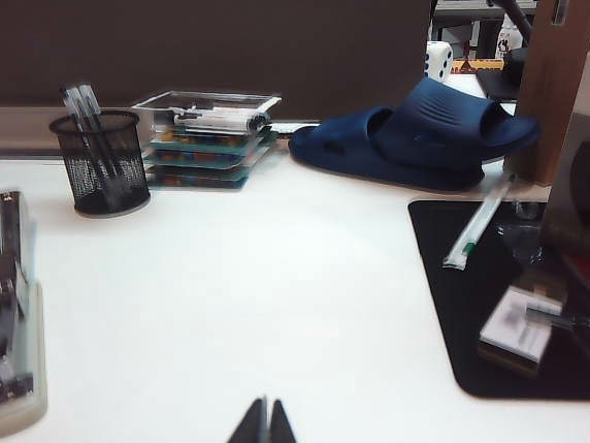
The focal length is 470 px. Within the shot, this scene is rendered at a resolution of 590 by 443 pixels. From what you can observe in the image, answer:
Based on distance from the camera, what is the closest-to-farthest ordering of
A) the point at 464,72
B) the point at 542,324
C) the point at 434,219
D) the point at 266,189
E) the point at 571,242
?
the point at 542,324 → the point at 571,242 → the point at 434,219 → the point at 266,189 → the point at 464,72

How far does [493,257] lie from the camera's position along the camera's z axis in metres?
0.420

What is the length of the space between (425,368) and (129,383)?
195 millimetres

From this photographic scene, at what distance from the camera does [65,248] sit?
0.469 m

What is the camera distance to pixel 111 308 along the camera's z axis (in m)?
0.380

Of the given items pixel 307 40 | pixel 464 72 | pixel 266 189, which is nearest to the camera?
pixel 266 189

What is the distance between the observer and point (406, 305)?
37.1cm

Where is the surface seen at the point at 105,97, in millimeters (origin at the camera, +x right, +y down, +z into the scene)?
(-306, -200, 778)

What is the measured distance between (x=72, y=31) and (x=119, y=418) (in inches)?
25.41

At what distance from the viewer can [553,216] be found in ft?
1.367

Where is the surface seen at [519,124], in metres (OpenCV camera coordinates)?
(0.255, -0.110, 0.529)

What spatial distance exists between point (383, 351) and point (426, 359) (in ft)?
0.097

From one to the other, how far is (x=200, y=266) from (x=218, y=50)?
423 millimetres

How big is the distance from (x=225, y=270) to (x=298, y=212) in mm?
132

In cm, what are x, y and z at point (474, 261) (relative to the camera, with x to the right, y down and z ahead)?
(16.2, 3.6, 41.7)

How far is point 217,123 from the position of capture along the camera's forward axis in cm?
61.1

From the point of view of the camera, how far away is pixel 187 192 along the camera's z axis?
0.585 meters

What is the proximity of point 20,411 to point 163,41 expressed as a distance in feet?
1.933

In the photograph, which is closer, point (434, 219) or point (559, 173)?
point (559, 173)

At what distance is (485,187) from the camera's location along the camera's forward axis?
565 mm

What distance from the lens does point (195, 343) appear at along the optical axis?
1.117 ft

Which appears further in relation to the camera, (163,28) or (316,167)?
(163,28)

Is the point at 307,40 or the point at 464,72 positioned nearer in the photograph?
the point at 307,40
